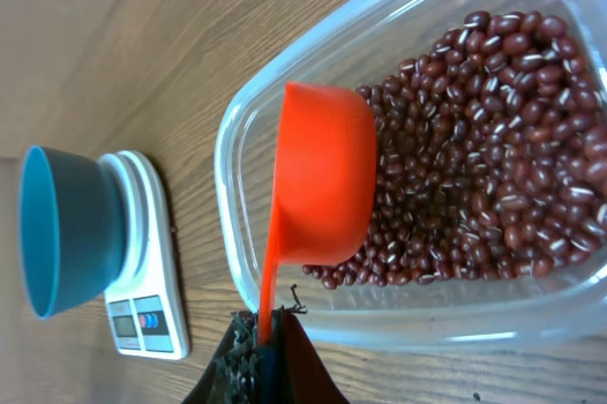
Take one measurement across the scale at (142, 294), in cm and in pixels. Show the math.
Real size ≈ 21.2 cm
Edges: (119, 151), (152, 357)
Size in the image = √((152 − 119)² + (357 − 151)²) = 209 px
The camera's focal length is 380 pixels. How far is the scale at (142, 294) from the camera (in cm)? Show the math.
Distance from the camera = focal length × real size / size in the image = 380 × 21.2 / 209 = 38.5 cm
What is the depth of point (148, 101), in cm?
41.2
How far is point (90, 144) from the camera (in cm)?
55.5
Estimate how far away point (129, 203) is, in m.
0.352
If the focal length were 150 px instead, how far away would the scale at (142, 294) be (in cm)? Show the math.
Distance from the camera = focal length × real size / size in the image = 150 × 21.2 / 209 = 15.2 cm
